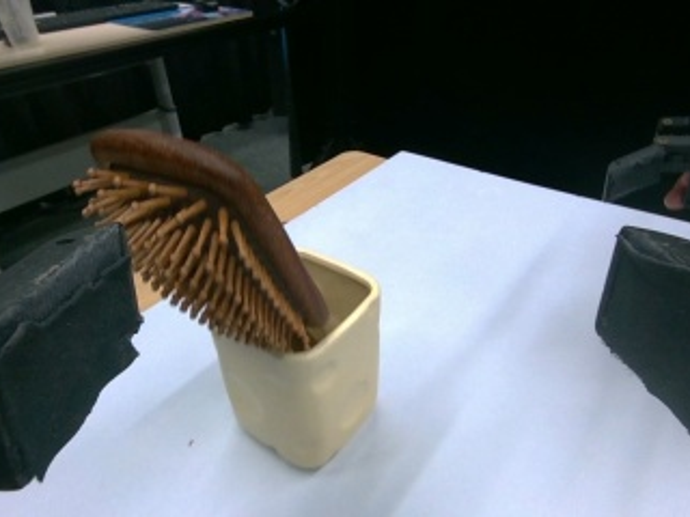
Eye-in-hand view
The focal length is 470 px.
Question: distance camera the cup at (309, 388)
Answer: Around 24.6 centimeters

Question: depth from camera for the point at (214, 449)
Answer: Around 31.2 centimeters

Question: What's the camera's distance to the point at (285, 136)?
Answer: Around 247.3 centimeters

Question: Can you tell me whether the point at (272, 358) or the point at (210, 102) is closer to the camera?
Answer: The point at (272, 358)

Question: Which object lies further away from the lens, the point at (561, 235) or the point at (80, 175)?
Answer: The point at (80, 175)

